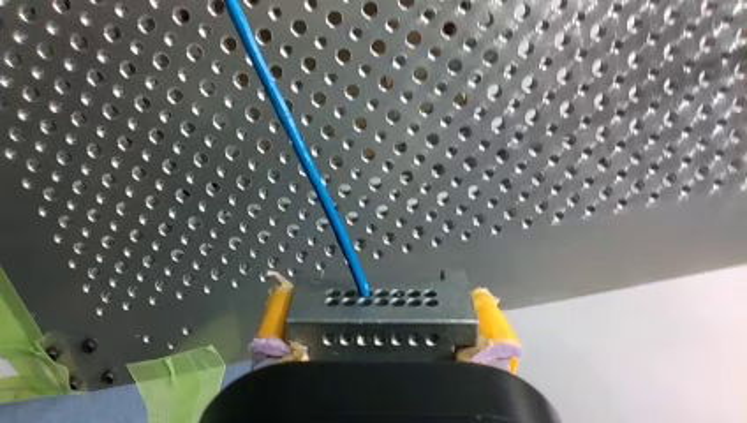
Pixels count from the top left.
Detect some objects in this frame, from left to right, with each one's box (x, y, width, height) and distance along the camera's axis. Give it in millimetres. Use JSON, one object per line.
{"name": "perforated metal sheet", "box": [0, 0, 747, 388], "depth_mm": 332}
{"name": "green tape", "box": [0, 268, 69, 136], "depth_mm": 405}
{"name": "green tape", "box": [129, 347, 97, 76], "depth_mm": 407}

